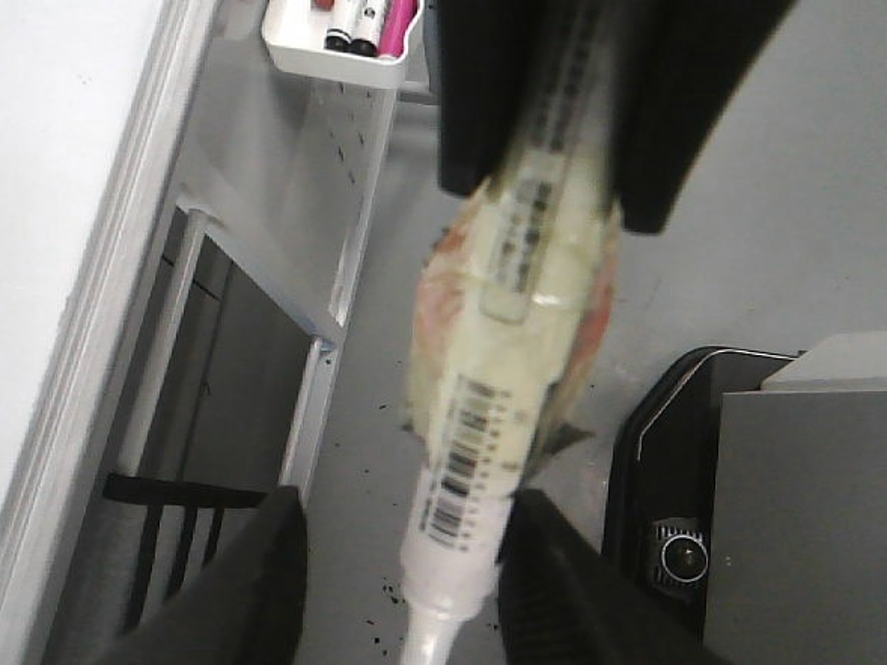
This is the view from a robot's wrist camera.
**Question:** Shift needed to aim at the marker at (342,29), excluding any forward motion?
**Answer:** left 1.2 inches, up 3.3 inches

**Question:** How far forward until the jaws are level with the marker at (342,29)?
**Answer:** 14.4 inches

